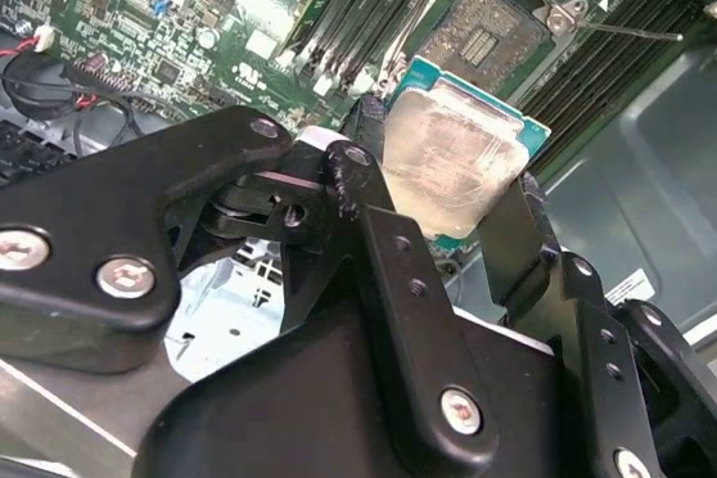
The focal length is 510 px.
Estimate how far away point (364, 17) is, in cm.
26.2
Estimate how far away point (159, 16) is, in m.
0.266
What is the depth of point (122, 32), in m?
0.271
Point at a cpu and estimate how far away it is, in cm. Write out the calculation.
Pixel: (445, 162)
Edges: (384, 123), (502, 191)
Apparent size = sqrt((502 - 384)**2 + (191 - 123)**2) = 136 px
Physical size ~ 4.0 cm
Distance = focal length * physical size / apparent size = 510 * 4.0 / 136 = 15.0 cm
